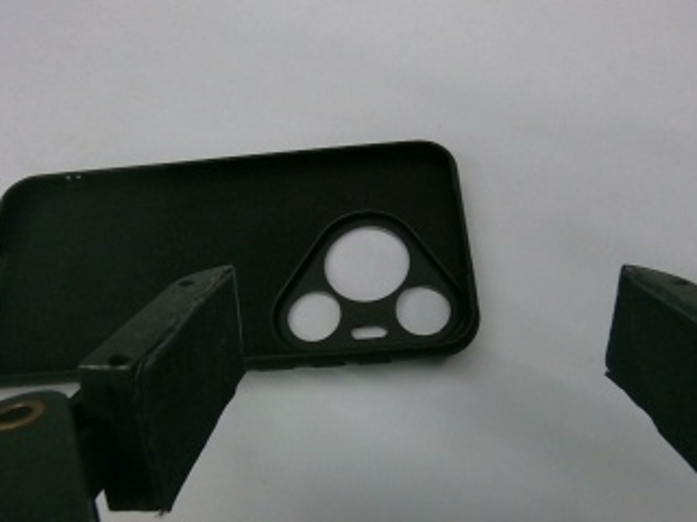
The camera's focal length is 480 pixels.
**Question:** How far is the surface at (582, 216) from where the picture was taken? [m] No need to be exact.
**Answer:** I'd say 0.16 m.

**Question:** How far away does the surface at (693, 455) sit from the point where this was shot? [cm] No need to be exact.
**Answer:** Looks like 7 cm.

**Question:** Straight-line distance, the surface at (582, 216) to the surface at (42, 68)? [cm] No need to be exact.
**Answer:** Best guess: 24 cm.

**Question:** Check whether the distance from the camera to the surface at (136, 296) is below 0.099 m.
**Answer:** No

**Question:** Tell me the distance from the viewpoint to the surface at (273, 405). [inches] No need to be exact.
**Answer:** The surface at (273, 405) sits about 6 in away.

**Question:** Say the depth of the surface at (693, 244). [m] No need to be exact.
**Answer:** 0.15 m from the camera.

